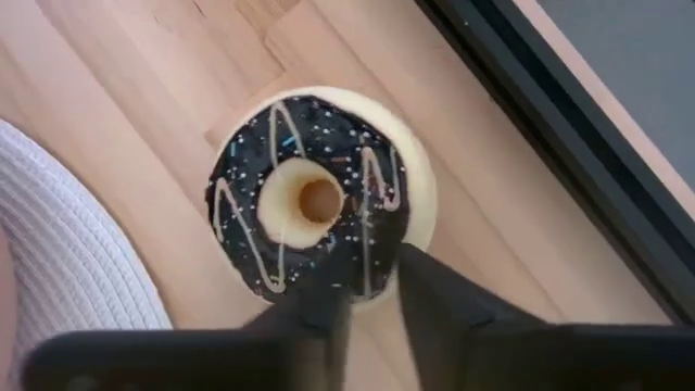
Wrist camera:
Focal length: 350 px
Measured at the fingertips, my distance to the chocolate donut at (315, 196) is 3.1 centimeters.
